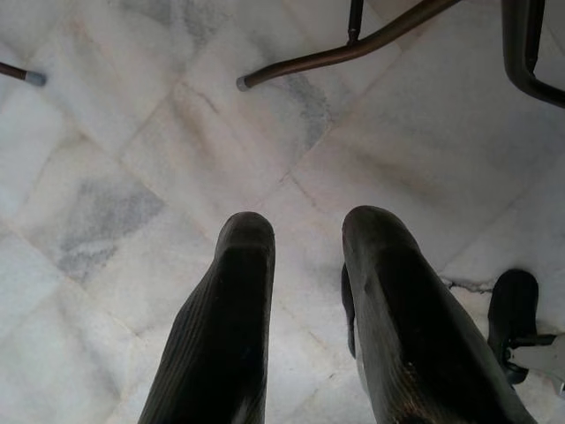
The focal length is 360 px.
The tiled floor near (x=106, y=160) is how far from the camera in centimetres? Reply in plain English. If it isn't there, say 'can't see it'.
That's 68.5 centimeters.
